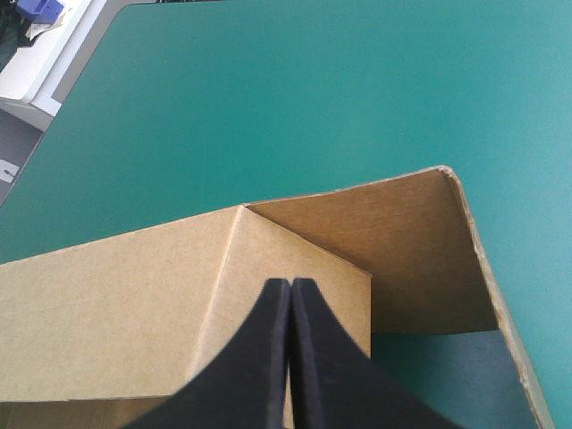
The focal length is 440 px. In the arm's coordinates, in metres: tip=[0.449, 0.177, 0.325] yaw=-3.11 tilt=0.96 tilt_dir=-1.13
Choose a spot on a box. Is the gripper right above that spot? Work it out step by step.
Box: at (391, 256)
Going straight down, the gripper lands at: (456, 386)
Gap right in the picture ≈ -0.001 m
Gap up in the picture ≈ 0.052 m
Picture right, in the arm's axes = (cos(yaw), sin(yaw)) = (cos(-3.11), sin(-3.11)) = (-1.000, -0.032)
Picture up, in the arm's axes = (-sin(yaw), cos(yaw)) = (0.032, -1.000)
Move = gap right × picture right + gap up × picture up = -0.001 × (-1.000, -0.032) + 0.052 × (0.032, -1.000) = (0.003, -0.052) m
Target = tip + move = (0.449, 0.177) + (0.003, -0.052) = (0.452, 0.125) m
Distance to move = √(0.003² + (-0.052)²) = 0.052 m
Lined up (within 0.02 m)? 0.052 ≥ 0.02, so no
